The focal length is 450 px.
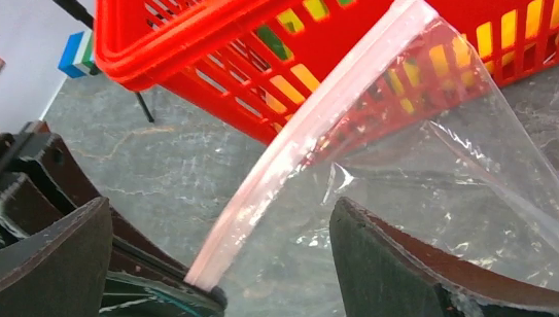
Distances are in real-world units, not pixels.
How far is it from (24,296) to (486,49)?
32.4cm

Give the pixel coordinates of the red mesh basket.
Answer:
(223, 21)

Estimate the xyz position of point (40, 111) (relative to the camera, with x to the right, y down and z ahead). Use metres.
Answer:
(-0.398, -0.078, 0.696)

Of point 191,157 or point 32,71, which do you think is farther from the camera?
point 32,71

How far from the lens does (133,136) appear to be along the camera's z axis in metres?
0.562

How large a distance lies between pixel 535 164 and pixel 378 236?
29.1 cm

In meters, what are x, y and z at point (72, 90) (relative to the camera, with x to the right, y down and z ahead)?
(-0.328, -0.109, 0.668)

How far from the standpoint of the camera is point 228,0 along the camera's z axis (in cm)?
20.5

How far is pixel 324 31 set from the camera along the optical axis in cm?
25.6

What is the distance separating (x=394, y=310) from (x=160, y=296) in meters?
0.140

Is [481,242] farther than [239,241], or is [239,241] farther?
[481,242]

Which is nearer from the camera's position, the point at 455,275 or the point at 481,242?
the point at 455,275

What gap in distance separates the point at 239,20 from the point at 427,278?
0.165m

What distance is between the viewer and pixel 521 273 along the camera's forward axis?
0.328 m

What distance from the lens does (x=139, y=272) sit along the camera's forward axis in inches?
7.82

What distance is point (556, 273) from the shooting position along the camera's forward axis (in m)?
0.320

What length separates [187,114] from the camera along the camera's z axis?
534 mm

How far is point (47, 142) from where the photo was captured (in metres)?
0.185
